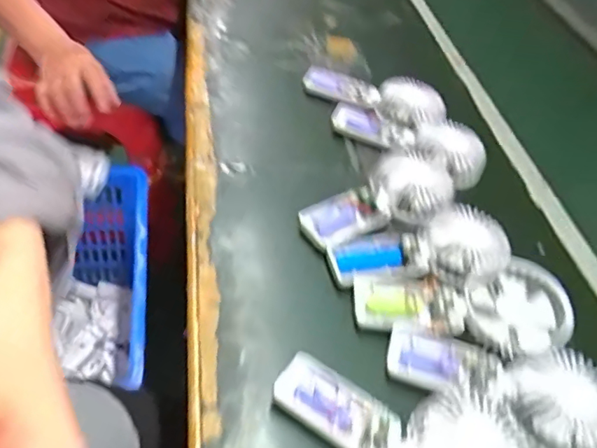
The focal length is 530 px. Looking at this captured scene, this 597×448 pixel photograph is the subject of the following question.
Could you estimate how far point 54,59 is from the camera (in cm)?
65.1

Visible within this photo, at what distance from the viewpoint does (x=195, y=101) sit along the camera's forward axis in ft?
2.127

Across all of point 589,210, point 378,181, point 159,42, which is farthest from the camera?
point 589,210

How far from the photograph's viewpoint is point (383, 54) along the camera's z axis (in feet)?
3.153

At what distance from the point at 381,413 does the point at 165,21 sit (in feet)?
2.615

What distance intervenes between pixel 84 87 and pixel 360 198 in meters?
0.369

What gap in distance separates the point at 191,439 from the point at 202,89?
0.433 meters

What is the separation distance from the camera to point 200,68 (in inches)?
27.46

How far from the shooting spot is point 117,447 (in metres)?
0.487

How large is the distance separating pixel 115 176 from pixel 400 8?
1.883ft

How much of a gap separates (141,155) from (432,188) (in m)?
0.716

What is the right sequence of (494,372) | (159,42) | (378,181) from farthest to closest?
1. (159,42)
2. (378,181)
3. (494,372)

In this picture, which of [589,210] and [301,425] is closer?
[301,425]

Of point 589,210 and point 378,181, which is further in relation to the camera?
point 589,210

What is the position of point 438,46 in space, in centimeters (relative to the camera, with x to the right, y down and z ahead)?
(22.6, -28.7, 85.7)

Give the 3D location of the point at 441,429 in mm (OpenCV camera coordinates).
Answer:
(104, 150, 387)

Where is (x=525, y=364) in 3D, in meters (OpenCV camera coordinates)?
(0.190, 0.118, 0.446)

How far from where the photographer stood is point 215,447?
1.249 ft

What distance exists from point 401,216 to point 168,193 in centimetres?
77.1

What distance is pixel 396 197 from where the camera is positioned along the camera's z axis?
1.877 feet

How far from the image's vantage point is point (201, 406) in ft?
1.299

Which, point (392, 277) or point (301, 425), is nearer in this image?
point (301, 425)

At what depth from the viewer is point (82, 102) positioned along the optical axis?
2.106 feet
